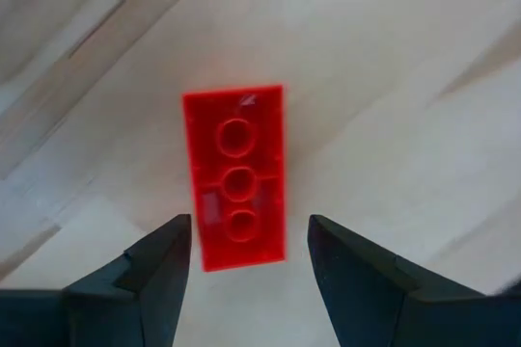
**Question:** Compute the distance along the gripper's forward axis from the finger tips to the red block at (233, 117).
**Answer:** 1.3 cm

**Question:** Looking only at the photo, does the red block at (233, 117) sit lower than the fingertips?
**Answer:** no

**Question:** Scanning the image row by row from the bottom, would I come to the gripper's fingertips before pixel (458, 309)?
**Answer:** no

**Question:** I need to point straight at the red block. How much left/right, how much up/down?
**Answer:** 0.7 cm to the left; 3.8 cm up

